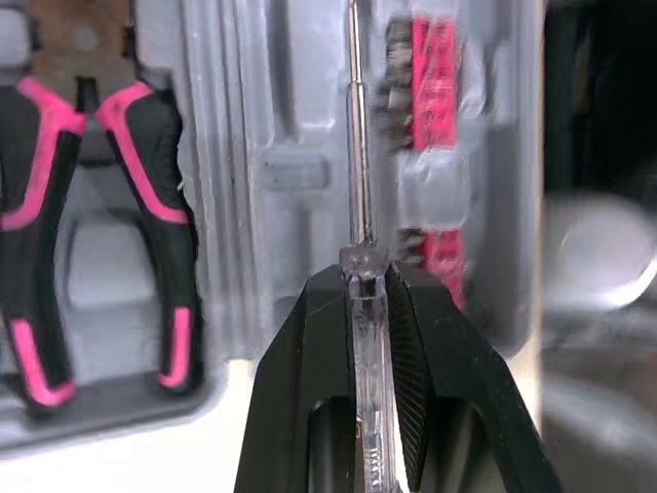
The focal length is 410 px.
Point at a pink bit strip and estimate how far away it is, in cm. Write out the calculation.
Position in the image: (58, 117)
Edge pixels: (36, 217), (53, 93)
Apparent span = √((53 − 36)² + (217 − 93)²) = 125 px
Physical span ≈ 3.6 cm
Depth = focal length × physical span / apparent span = 410 × 3.6 / 125 = 11.8 cm
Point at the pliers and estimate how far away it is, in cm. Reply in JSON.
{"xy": [78, 57], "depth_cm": 11.6}
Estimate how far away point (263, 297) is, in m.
0.138
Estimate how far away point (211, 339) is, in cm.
13.8
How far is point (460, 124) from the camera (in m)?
0.167
